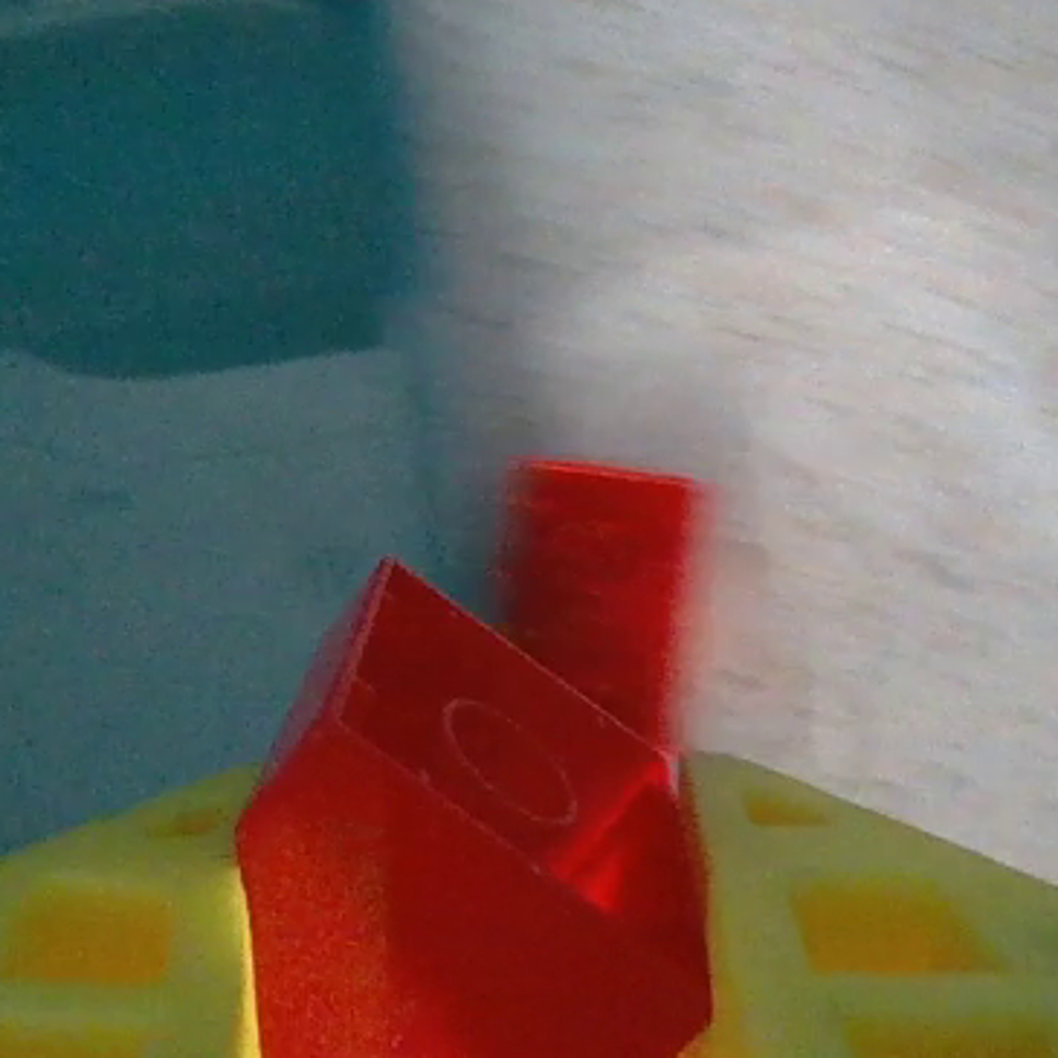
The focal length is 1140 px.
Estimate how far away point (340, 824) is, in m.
0.070
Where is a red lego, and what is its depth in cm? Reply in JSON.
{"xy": [471, 871], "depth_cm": 7.0}
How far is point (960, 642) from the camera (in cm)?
20.6
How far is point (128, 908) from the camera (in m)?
0.070
